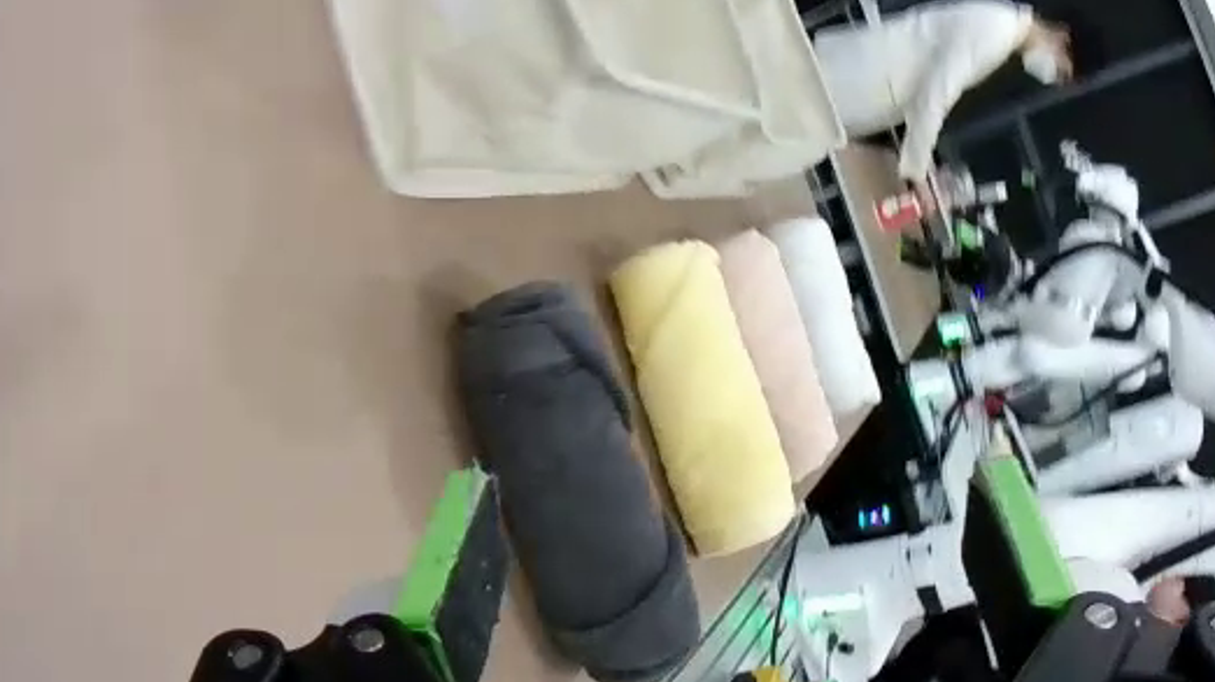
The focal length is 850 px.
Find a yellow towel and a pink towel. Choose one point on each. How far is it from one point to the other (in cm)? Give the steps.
Yellow towel: at (720, 452), depth: about 54.6 cm
Pink towel: at (757, 285), depth: about 70.2 cm
Gap across the image: about 10.9 cm
Depth gap = 70.2 - 54.6 = 15.6 cm
Total distance = sqrt(gap across the image^2 + depth gap^2) = sqrt(10.9^2 + 15.6^2) = 19.0 cm
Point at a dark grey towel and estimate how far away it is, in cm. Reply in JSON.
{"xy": [597, 545], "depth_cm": 37.9}
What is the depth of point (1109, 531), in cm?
87.8
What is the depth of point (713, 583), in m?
0.576
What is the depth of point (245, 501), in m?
0.272
